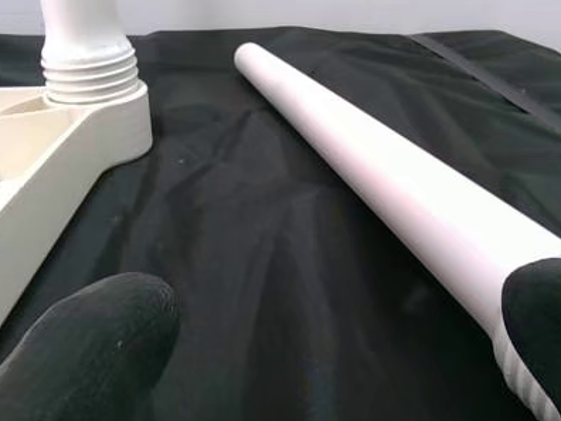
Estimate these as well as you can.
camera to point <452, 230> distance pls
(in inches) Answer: Close to 7.0 inches.
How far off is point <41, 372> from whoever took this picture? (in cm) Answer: Approximately 6.6 centimetres.
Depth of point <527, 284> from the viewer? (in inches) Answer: About 3.7 inches.
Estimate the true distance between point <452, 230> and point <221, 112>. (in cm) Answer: It comes to 22.2 centimetres.
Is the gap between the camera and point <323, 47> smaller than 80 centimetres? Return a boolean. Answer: True
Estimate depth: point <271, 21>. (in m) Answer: 0.537 metres from the camera.
